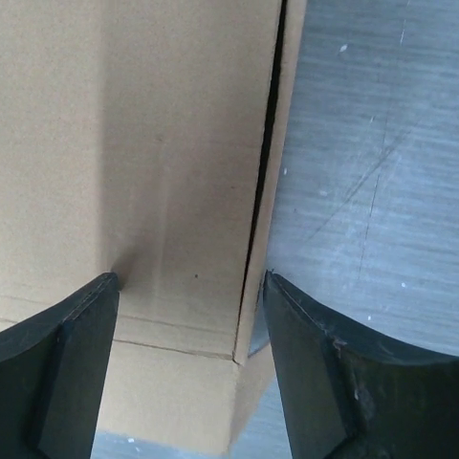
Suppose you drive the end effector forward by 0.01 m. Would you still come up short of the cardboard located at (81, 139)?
yes
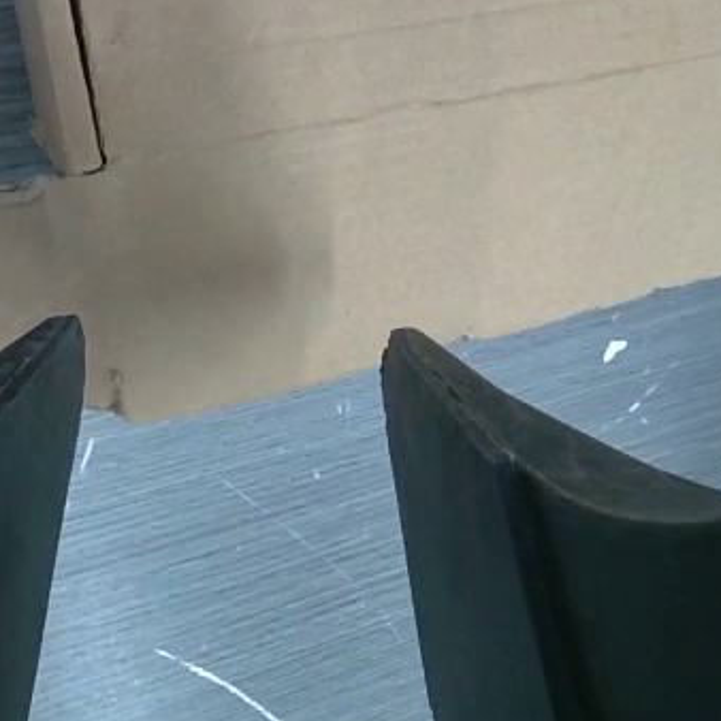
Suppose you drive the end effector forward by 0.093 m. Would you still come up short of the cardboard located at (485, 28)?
no
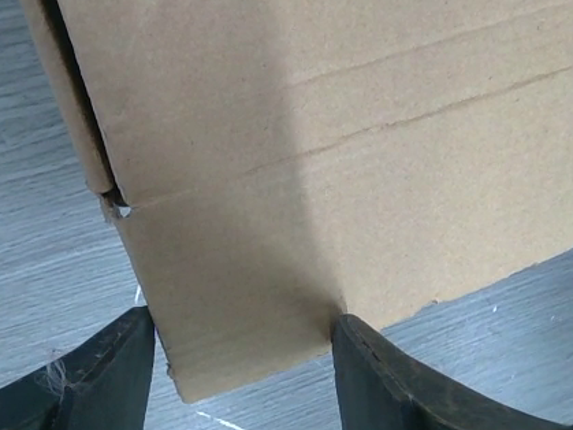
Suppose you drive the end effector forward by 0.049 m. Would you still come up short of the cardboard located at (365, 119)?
no
